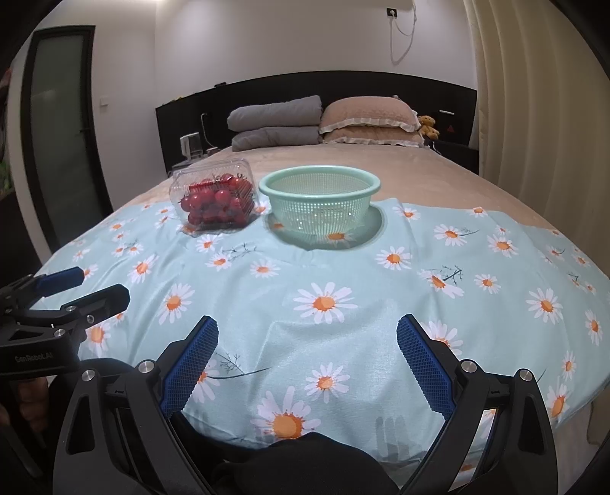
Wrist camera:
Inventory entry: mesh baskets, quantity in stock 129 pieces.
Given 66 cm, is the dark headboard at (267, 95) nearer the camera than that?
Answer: No
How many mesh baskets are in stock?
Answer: There are 129 pieces in stock.
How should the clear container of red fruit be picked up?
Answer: Grip it gently by its sides and keep it level so the thin plastic isn't crushed and the fruit doesn't spill.
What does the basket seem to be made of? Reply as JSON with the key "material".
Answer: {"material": "plastic"}
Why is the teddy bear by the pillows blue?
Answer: It isn't blue; it's brown.
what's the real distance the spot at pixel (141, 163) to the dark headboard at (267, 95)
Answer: Approx. 134 cm
